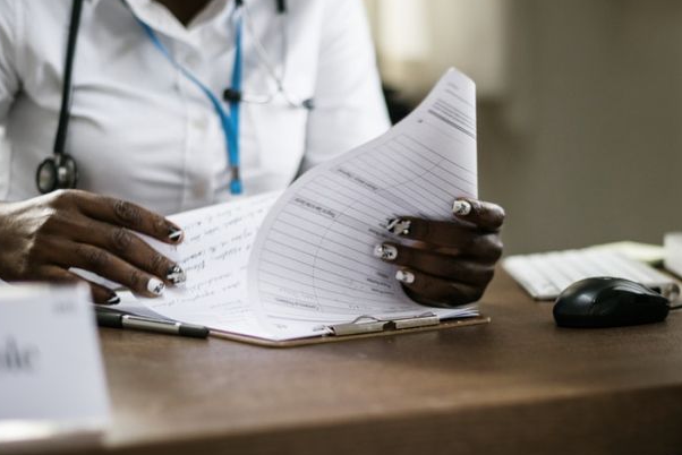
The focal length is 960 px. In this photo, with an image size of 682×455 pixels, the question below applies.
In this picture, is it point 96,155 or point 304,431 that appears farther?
point 96,155

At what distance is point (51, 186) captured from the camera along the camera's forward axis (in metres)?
1.12

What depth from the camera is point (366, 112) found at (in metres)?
1.39

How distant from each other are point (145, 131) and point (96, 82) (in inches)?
3.2

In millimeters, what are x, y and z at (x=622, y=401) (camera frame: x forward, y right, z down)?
(614, 183, 113)

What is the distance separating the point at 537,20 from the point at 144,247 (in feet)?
4.45

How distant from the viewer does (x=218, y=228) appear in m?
0.88

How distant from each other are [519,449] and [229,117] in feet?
2.41

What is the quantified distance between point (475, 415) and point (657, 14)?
1.48m

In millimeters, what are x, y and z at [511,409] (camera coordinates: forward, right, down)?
(592, 106, 113)

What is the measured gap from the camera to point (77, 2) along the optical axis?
117cm

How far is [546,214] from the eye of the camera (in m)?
2.08

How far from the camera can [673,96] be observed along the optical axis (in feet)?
6.03

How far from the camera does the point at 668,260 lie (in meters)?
1.07

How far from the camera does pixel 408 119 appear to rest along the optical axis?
2.52 feet

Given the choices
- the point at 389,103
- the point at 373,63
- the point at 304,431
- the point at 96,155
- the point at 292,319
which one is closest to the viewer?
the point at 304,431

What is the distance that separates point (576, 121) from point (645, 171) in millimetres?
186

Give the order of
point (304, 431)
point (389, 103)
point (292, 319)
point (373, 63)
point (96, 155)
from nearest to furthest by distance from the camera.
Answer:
point (304, 431)
point (292, 319)
point (96, 155)
point (373, 63)
point (389, 103)

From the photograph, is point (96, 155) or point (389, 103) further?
point (389, 103)

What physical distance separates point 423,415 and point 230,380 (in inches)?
5.9

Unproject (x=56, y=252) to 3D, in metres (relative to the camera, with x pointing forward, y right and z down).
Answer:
(0.85, -0.24, 0.02)

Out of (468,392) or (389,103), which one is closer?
(468,392)

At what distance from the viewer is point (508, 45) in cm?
191
